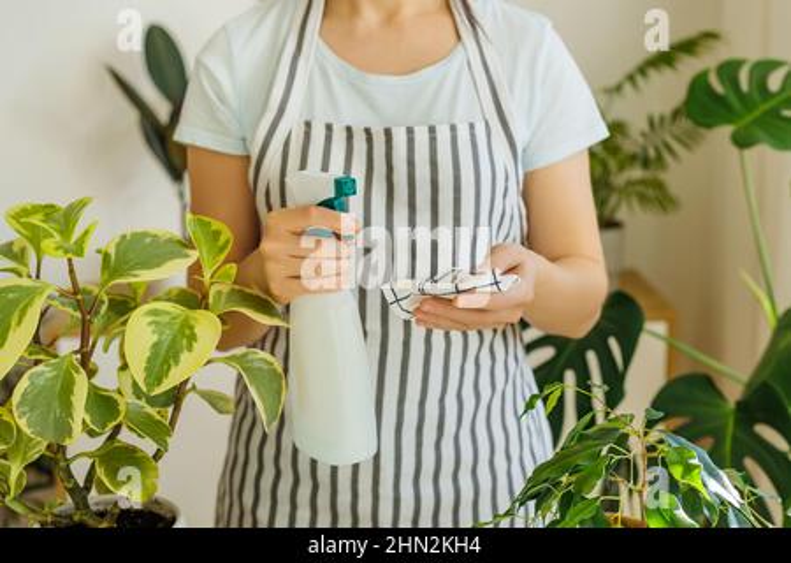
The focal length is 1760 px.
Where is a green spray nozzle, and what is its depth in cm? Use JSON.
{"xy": [336, 203], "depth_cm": 169.6}
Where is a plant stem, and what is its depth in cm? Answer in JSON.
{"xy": [758, 229], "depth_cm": 251.5}
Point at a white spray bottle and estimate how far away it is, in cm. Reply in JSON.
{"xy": [329, 354], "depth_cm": 173.0}
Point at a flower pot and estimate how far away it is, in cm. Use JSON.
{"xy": [137, 514], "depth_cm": 171.5}
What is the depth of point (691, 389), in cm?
231.6
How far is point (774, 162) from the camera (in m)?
2.718
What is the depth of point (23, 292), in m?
1.577
